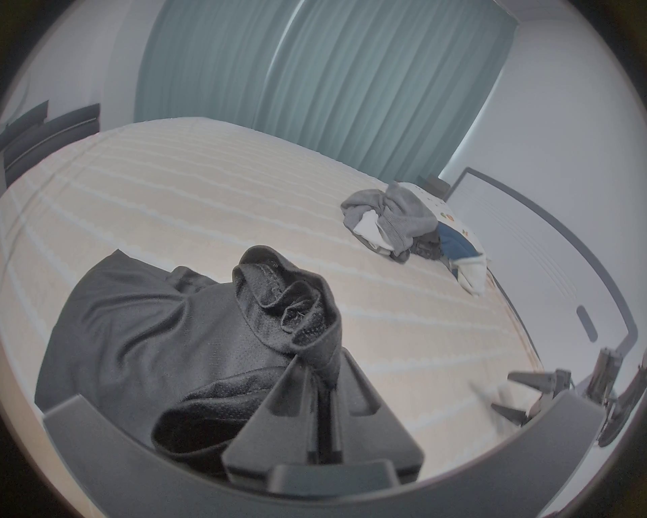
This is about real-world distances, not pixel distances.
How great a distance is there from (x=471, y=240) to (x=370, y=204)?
0.686 meters

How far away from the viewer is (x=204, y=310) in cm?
13.3

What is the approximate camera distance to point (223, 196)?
0.305 metres

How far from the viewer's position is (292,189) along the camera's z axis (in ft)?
1.462

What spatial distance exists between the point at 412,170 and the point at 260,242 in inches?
65.39

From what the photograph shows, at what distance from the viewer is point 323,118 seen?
117.2 centimetres

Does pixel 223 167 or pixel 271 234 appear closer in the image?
pixel 271 234

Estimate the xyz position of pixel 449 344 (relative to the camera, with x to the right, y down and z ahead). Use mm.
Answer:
(232, 155, 256)

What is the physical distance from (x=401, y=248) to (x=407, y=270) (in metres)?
0.066

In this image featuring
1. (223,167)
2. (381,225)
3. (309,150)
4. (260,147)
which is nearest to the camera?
(381,225)

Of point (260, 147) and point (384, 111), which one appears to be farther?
point (384, 111)

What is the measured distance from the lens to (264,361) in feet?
0.397

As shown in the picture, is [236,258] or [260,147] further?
[260,147]

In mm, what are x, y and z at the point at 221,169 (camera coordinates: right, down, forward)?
(-260, -231, 382)

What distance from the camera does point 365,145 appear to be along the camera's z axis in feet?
4.231

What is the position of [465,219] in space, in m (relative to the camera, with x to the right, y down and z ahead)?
(0.911, -0.254, 0.902)

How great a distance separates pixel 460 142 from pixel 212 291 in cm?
195.9

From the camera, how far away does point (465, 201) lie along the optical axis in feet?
3.069

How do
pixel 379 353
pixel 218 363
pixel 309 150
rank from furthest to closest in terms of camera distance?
1. pixel 309 150
2. pixel 379 353
3. pixel 218 363

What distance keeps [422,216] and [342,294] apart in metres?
0.293

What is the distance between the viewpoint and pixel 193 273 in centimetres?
15.3

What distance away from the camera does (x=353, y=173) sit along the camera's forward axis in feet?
3.190

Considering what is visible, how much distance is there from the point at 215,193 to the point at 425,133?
1.664 m
